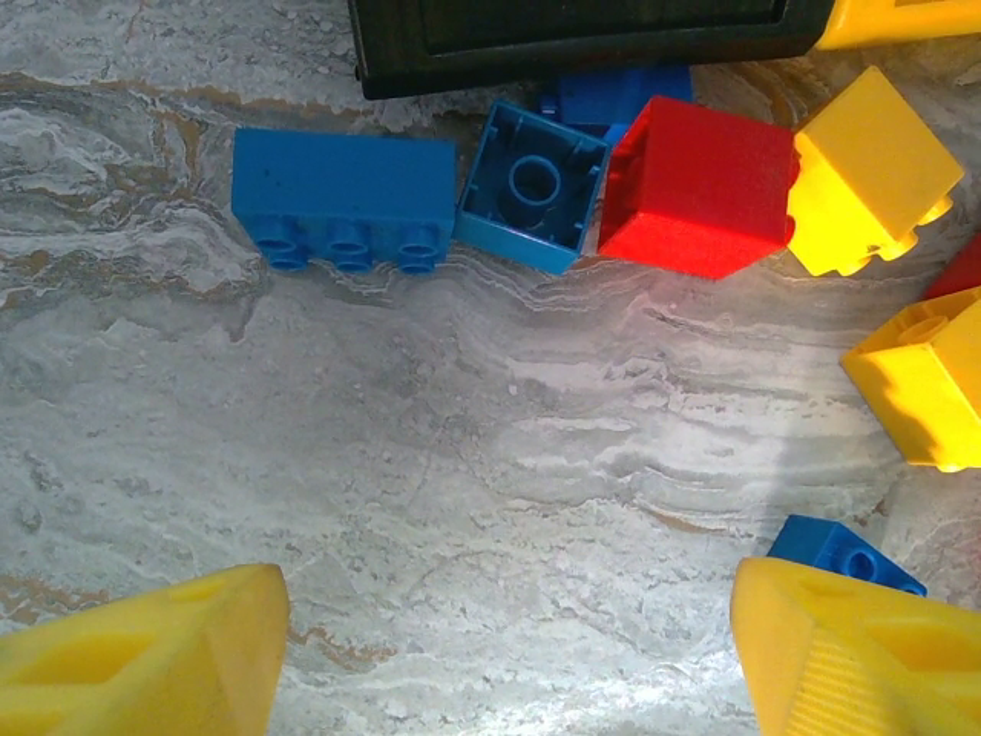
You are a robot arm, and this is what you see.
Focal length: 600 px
Q: how far in front of the tool tip is the long blue brick at (x=345, y=197), along the approach
[a] 3.2 cm
[b] 6.5 cm
[c] 1.5 cm
A: [b] 6.5 cm
Q: To point the jaws dead-on at the red cube at (x=698, y=184), how much should they move horizontally and vertically in the gripper frame?
[a] 4.6 cm left; 4.9 cm up
[b] 4.6 cm right; 4.9 cm up
[c] 4.6 cm right; 4.9 cm down
[d] 4.6 cm left; 4.9 cm down
A: [b] 4.6 cm right; 4.9 cm up
Q: How much should the end effector move right or left, up or down, and forward or back to get to the tilted yellow brick at (x=866, y=172)?
[a] 9.2 cm right; 5.1 cm up; 9.2 cm forward
[b] 9.2 cm right; 5.1 cm down; 9.2 cm forward
[c] 9.2 cm left; 5.1 cm down; 9.2 cm forward
[d] 9.2 cm left; 5.1 cm up; 9.2 cm forward
A: [a] 9.2 cm right; 5.1 cm up; 9.2 cm forward
Q: For a straight-on approach to the long blue brick at (x=345, y=197), what lateral and vertical repositioning does the gripper need first?
[a] 3.5 cm left; 4.9 cm down
[b] 3.5 cm left; 4.9 cm up
[c] 3.5 cm right; 4.9 cm down
[d] 3.5 cm right; 4.9 cm up
A: [b] 3.5 cm left; 4.9 cm up
Q: How far would my fingertips travel in a straight line to get to the square blue brick at (x=532, y=184)?
[a] 19.1 cm
[b] 10.3 cm
A: [b] 10.3 cm
Q: How much up-down offset separates the black bin at (x=583, y=39) from the TCP's approach line in the tool frame?
[a] 8.1 cm up
[b] 8.1 cm down
A: [a] 8.1 cm up
